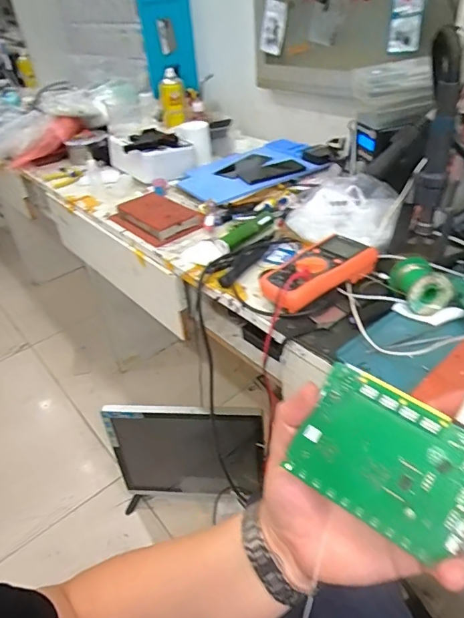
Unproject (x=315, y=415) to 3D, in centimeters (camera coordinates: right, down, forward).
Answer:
(5.6, 7.2, 29.3)

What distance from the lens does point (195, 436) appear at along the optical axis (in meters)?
1.20

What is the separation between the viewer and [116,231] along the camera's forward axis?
955mm

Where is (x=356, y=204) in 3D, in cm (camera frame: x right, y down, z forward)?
(23.1, -19.5, 81.4)

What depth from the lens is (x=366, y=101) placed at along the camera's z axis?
82.7 cm

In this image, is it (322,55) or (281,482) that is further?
(322,55)

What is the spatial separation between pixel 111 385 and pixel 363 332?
1.27m

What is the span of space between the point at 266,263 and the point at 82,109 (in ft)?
3.01

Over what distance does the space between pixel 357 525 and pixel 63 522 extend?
48.32 inches

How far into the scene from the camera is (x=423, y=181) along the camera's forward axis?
0.64 m

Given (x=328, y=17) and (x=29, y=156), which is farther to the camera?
(x=29, y=156)

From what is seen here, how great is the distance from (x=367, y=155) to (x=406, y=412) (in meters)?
0.76

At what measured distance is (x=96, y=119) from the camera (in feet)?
4.53

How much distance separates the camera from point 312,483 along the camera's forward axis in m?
0.28

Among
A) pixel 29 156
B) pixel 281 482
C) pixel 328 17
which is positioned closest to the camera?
pixel 281 482

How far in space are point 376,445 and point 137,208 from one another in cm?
81.4

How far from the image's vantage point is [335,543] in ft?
0.96

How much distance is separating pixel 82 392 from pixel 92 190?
2.577ft

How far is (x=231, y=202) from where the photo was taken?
0.97m

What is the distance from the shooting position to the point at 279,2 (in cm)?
115.2

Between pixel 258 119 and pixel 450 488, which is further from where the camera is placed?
pixel 258 119

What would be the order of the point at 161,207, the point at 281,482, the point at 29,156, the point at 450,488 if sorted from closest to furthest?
the point at 450,488, the point at 281,482, the point at 161,207, the point at 29,156

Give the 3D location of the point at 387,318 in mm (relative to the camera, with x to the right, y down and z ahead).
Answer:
(218, 13, 612)
